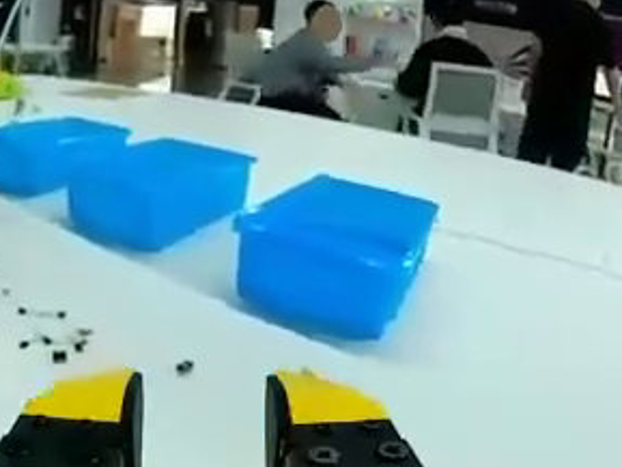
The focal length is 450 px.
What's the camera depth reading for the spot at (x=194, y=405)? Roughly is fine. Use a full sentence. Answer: In this image, the depth of the spot at (x=194, y=405) is roughly 211 millimetres.
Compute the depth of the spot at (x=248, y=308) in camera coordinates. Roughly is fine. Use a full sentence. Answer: By my estimate, the spot at (x=248, y=308) is 304 millimetres from the camera.
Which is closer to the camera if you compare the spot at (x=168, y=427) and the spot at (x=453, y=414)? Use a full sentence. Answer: Of the spot at (x=453, y=414) and the spot at (x=168, y=427), the one nearer the lens is the spot at (x=168, y=427).
